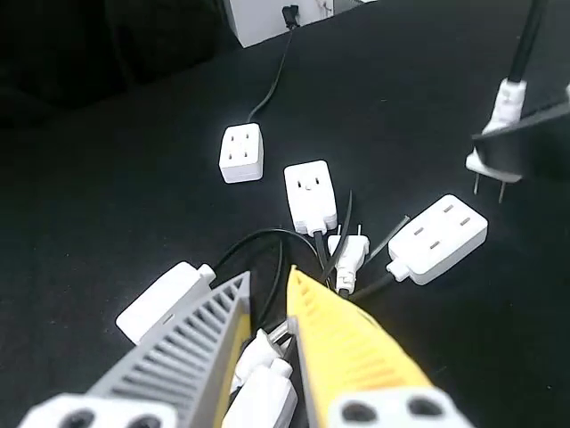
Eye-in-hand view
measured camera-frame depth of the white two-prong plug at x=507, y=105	165 millimetres
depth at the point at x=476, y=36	370 millimetres
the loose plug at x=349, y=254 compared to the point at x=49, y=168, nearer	the loose plug at x=349, y=254
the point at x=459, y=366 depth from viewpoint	200 millimetres
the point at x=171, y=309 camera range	219 millimetres
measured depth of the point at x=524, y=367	195 millimetres
